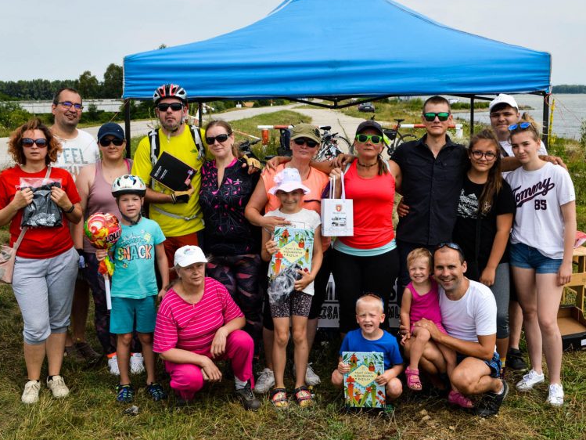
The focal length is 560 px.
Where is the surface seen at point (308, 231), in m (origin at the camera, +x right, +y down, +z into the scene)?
(0.10, 0.07, 3.50)

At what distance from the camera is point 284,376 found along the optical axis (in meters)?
4.10

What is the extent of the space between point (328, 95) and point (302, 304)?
170 cm

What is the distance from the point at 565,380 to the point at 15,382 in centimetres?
389

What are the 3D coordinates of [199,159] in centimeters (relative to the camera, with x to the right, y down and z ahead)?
(-64, -42, 386)

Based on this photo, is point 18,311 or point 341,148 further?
point 341,148

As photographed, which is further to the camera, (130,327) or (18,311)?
(18,311)

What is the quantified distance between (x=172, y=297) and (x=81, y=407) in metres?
0.96

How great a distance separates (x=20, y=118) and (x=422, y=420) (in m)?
27.4

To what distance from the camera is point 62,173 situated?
367 centimetres

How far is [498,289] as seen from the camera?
365 cm

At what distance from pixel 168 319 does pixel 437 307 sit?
5.61ft

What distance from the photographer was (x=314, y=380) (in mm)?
3889

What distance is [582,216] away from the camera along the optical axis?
317 inches

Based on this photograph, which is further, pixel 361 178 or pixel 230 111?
pixel 230 111

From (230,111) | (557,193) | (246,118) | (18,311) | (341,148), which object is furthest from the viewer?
(230,111)

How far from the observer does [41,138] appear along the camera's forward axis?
3.55 metres

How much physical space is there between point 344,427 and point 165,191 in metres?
1.93

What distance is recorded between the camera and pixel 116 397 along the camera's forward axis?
3755mm

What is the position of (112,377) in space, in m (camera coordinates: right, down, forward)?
(-1.30, 1.13, 4.04)

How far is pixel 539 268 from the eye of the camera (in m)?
3.52

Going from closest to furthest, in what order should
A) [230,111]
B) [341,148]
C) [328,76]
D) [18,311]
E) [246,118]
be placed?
1. [328,76]
2. [18,311]
3. [341,148]
4. [246,118]
5. [230,111]

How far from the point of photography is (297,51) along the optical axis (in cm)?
452
